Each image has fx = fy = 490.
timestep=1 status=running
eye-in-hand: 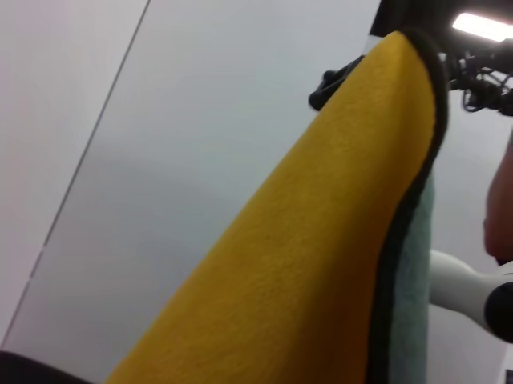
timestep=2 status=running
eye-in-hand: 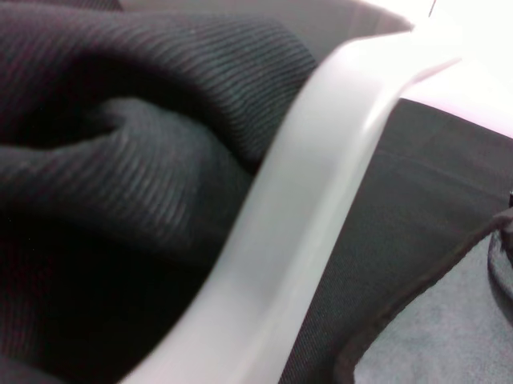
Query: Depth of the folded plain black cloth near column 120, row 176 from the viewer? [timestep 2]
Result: 5.8 centimetres
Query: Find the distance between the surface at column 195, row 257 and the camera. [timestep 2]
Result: 6.8 centimetres
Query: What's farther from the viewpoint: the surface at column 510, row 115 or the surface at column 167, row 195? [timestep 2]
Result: the surface at column 510, row 115
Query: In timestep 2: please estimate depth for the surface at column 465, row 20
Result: 71.9 centimetres
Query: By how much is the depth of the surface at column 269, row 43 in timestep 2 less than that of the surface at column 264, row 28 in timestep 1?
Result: 76.3 centimetres
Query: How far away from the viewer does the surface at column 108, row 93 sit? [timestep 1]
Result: 82.6 centimetres
